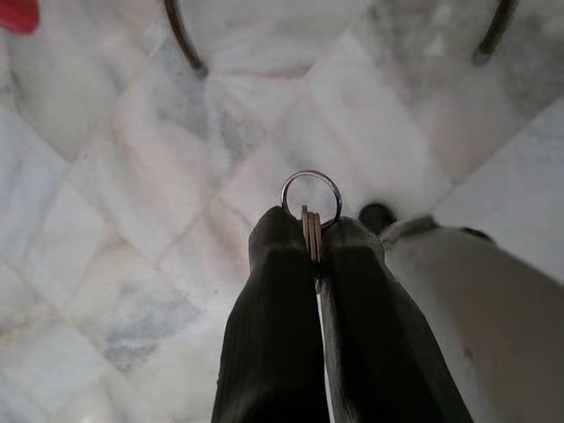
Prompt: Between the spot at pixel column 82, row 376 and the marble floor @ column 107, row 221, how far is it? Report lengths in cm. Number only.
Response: 39.4

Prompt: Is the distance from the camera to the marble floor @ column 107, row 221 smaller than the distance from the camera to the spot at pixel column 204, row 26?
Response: Nope

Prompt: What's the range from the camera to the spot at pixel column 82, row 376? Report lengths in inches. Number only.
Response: 32.7

